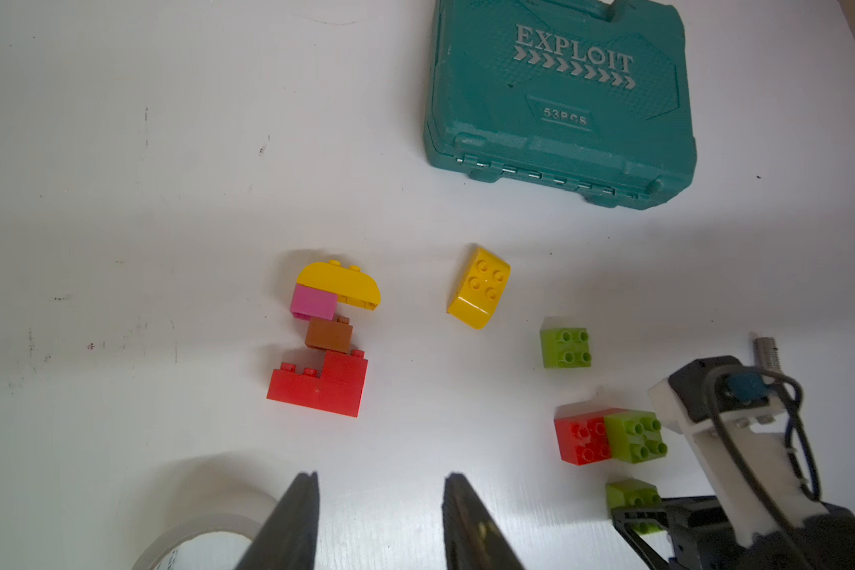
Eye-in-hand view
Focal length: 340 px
Looking at the green brick at (567,347) and the grey bolt at (766,349), the one lying closer to the gripper's fingertips is the green brick.
As seen in the photo, from the loose yellow brick at (477,287) the gripper is off to the left.
